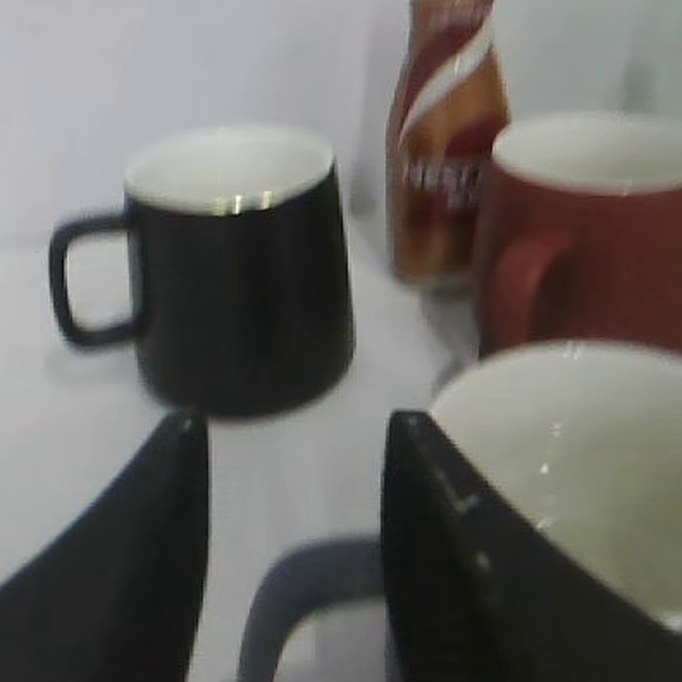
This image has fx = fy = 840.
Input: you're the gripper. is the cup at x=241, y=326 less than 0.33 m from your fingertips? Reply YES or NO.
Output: YES.
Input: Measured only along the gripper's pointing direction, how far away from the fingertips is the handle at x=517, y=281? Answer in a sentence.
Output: The along-axis distance from the fingertips to the handle at x=517, y=281 works out to 154 mm.
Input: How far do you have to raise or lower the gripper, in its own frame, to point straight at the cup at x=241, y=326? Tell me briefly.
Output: Go 58 mm down.
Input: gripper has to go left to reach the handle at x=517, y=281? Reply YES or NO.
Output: NO.
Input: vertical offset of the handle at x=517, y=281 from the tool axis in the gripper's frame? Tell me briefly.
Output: The gripper should go 34 mm down.
